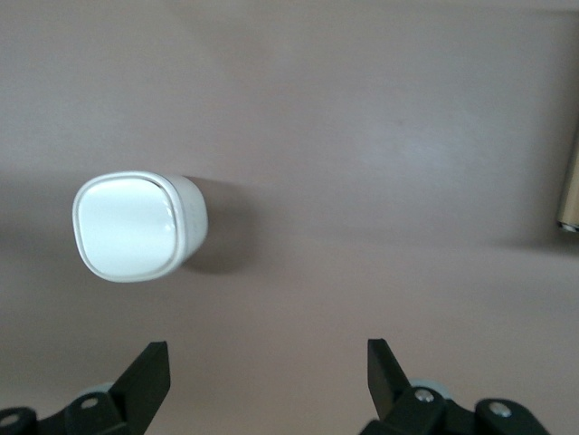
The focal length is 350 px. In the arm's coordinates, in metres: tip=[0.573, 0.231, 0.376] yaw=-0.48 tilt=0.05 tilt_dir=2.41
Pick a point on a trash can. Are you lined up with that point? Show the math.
Trash can: at (138, 227)
Where the gripper would land: (299, 224)
Gap right in the image ≈ -0.180 m
Gap up in the image ≈ 0.018 m
Image right, in the arm's axes = (cos(yaw), sin(yaw)) = (cos(-0.48), sin(-0.48)) = (0.887, -0.462)
Image up, in the arm's axes = (-sin(yaw), cos(yaw)) = (0.462, 0.887)
Move = gap right · image right + gap up · image up = -0.180 · (0.887, -0.462) + 0.018 · (0.462, 0.887) = (-0.151, 0.099) m
Goal = tip + move = (0.573, 0.231) + (-0.151, 0.099) = (0.422, 0.330) m
Distance to move = √((-0.151)² + 0.099²) = 0.181 m
Lined up (within 0.02 m)? 0.181 ≥ 0.02, so no
